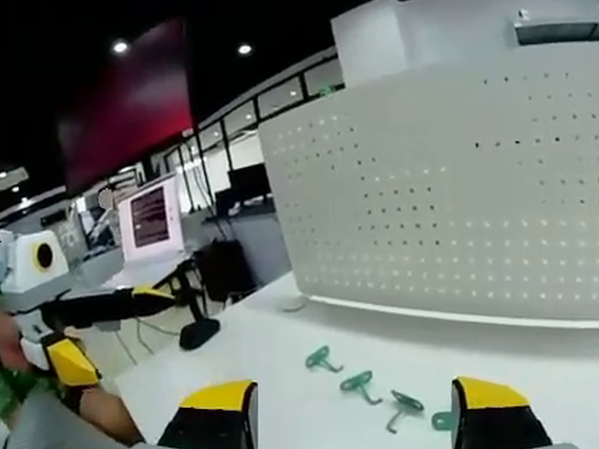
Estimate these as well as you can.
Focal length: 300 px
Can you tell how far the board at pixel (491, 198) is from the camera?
It's 31.9 cm away.
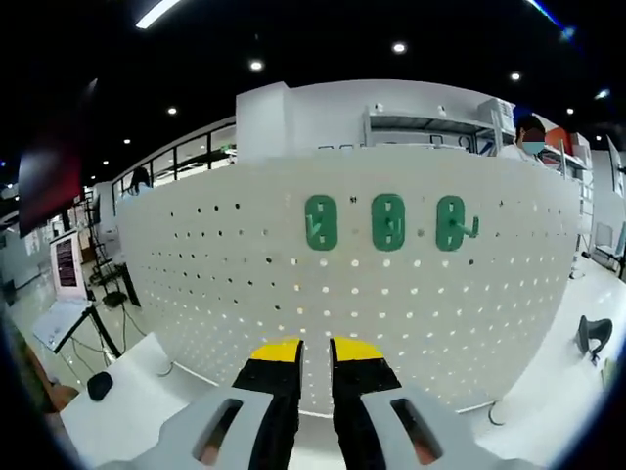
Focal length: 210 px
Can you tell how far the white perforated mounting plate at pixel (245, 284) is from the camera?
It's 19.9 cm away.
